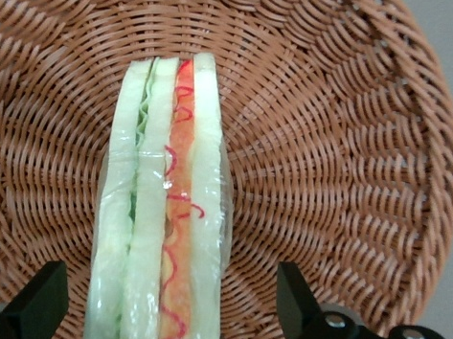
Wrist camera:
Aiming the end effector at the basket at (353, 107) requires, in the camera image, a move up.
For the TCP to aim directly at the sandwich at (167, 204), the required in-plane correction is 2 millimetres to the left and 34 millimetres up.
To be level with the basket at (353, 107), the gripper must still advance 60 millimetres.
The side-to-side move that centers the gripper on the basket at (353, 107) is 99 millimetres to the right.
